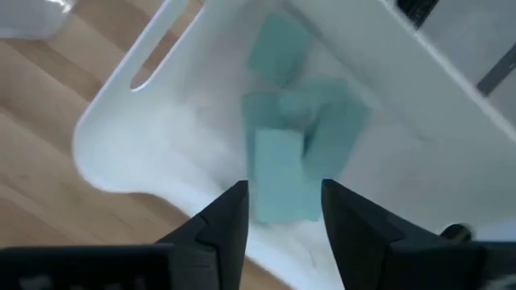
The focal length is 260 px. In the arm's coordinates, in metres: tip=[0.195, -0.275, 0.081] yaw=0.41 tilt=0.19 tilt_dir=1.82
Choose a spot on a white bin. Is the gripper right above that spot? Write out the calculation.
White bin: at (158, 139)
Going straight down, the gripper lands at: (274, 151)
Offset right in the picture ≈ -0.086 m
Offset up in the picture ≈ 0.007 m
Picture right, in the arm's axes = (cos(yaw), sin(yaw)) = (cos(0.41), sin(0.41)) = (0.917, 0.399)
Picture up, in the arm's axes = (-sin(yaw), cos(yaw)) = (-0.399, 0.917)
Move = offset right × picture right + offset up × picture up = -0.086 × (0.917, 0.399) + 0.007 × (-0.399, 0.917) = (-0.082, -0.028) m
Goal = tip + move = (0.195, -0.275) + (-0.082, -0.028) = (0.113, -0.303) m
Length of the move = √((-0.082)² + (-0.028)²) = 0.087 m
Lined up (within 0.02 m)? 0.087 ≥ 0.02, so no
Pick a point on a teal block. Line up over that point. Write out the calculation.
Teal block: at (284, 40)
Going straight down, the gripper lands at: (274, 151)
Offset right in the picture ≈ 0.006 m
Offset up in the picture ≈ 0.077 m
Picture right, in the arm's axes = (cos(yaw), sin(yaw)) = (cos(0.41), sin(0.41)) = (0.917, 0.399)
Picture up, in the arm's axes = (-sin(yaw), cos(yaw)) = (-0.399, 0.917)
Move = offset right × picture right + offset up × picture up = 0.006 × (0.917, 0.399) + 0.077 × (-0.399, 0.917) = (-0.025, 0.073) m
Goal = tip + move = (0.195, -0.275) + (-0.025, 0.073) = (0.170, -0.202) m
Length of the move = √((-0.025)² + 0.073²) = 0.077 m
Already lined up (within 0.02 m)? 0.077 ≥ 0.02, so no
